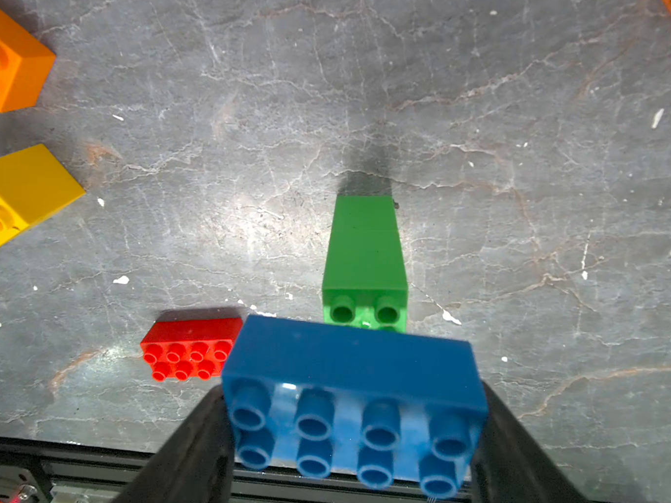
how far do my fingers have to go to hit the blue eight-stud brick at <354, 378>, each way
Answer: right by 0 cm, up by 2 cm and back by 1 cm
